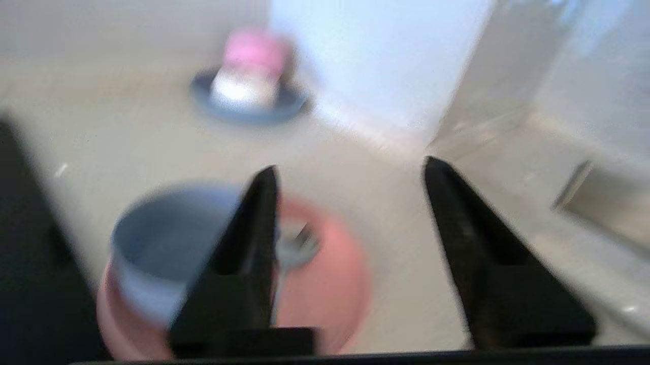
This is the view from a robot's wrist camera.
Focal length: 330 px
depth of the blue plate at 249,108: 52.6 cm.
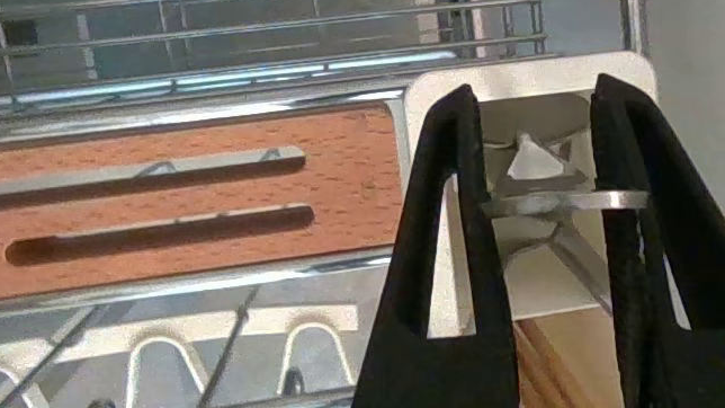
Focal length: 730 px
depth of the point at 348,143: 22.5 cm.
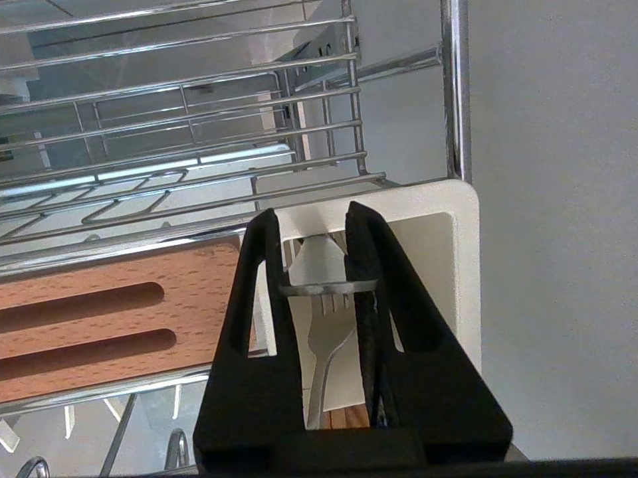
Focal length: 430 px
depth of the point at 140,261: 13.9 cm.
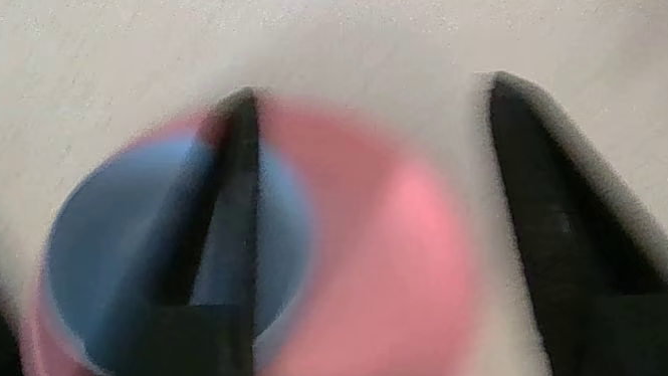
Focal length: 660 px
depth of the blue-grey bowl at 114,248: 31.2 cm.
